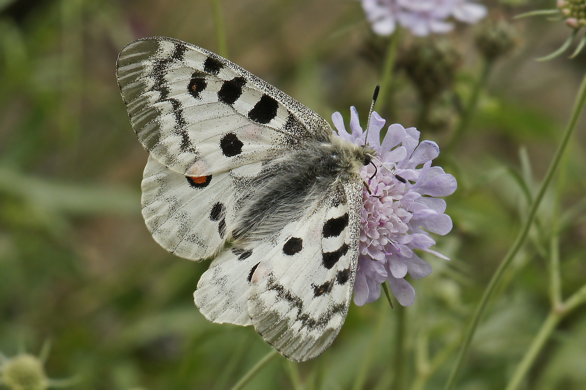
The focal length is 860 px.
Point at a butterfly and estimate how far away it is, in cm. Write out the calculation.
Pixel: (248, 191)
Endpoints: (154, 37), (334, 337)
Apparent span = √((334 − 154)² + (337 − 37)²) = 350 px
Real span ≈ 5.7 cm
Depth = focal length × real span / apparent span = 860 × 5.7 / 350 = 14.0 cm
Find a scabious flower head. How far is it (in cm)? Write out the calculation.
Pixel: (396, 207)
Endpoints: (396, 124), (400, 303)
Apparent span = √((400 − 396)² + (303 − 124)²) = 179 px
Real span ≈ 2.8 cm
Depth = focal length × real span / apparent span = 860 × 2.8 / 179 = 13.5 cm
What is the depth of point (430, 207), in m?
0.136
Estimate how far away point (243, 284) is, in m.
0.130
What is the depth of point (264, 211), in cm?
13.9
